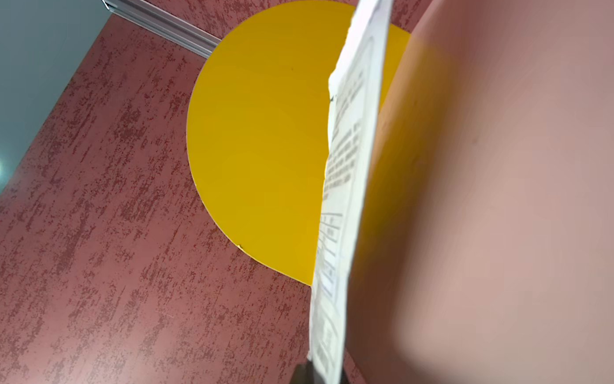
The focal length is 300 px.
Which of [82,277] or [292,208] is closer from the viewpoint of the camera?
[292,208]

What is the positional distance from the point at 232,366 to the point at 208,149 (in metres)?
0.46

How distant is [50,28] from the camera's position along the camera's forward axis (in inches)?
20.88

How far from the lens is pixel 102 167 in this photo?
0.57 metres

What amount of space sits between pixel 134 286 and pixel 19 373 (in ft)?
0.71

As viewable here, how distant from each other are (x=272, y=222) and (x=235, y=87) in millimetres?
95

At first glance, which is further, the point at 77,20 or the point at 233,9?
the point at 77,20

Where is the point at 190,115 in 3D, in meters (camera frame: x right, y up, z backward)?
(-0.082, 0.050, -0.215)

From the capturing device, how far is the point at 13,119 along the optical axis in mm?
524

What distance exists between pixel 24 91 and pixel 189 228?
34.2 centimetres

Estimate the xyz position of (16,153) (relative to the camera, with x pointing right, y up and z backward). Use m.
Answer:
(-0.518, 0.062, -0.548)

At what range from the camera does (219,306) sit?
0.55 m

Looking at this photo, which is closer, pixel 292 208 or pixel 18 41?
pixel 292 208

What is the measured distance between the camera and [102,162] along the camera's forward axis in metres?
0.57

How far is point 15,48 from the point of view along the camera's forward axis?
0.49 meters

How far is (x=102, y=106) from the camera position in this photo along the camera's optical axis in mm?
594

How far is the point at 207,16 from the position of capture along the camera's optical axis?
562 millimetres
